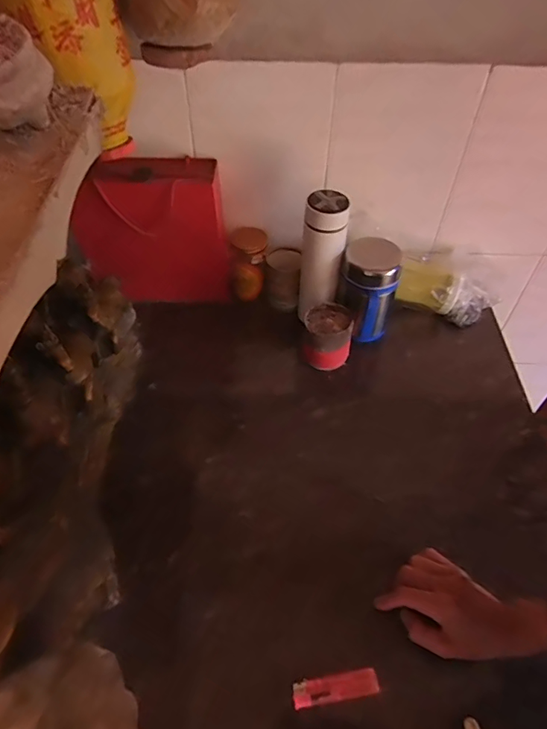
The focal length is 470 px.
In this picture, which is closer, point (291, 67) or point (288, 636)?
point (288, 636)

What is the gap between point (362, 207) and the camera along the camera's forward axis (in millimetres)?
785

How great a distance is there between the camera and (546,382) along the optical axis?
110.0 cm

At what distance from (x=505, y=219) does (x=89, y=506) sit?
825 millimetres

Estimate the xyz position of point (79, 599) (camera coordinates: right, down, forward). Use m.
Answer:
(-0.200, 0.242, 0.489)

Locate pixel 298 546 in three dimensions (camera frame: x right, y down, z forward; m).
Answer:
(0.032, 0.231, 0.604)

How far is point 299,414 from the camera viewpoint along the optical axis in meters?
0.712

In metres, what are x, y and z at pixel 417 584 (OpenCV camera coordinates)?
(0.159, 0.242, 0.522)

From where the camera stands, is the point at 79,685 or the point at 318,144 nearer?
the point at 79,685

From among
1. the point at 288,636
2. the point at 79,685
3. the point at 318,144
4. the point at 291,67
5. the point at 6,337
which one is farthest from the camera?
the point at 318,144

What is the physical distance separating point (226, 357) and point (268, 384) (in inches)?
3.88

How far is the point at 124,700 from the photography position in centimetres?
47.7

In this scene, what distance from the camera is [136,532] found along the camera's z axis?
581 millimetres

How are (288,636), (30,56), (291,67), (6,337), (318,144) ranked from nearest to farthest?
(6,337) → (30,56) → (288,636) → (291,67) → (318,144)

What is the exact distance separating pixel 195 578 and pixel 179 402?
255 mm

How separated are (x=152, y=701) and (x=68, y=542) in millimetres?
186

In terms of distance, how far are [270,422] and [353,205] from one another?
38.7cm

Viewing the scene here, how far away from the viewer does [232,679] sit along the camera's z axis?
0.515 m

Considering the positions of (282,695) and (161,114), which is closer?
(282,695)

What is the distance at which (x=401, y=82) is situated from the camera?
633mm

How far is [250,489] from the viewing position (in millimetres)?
637

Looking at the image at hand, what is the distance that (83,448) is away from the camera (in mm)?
552

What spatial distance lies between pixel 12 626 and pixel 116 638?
0.473 feet
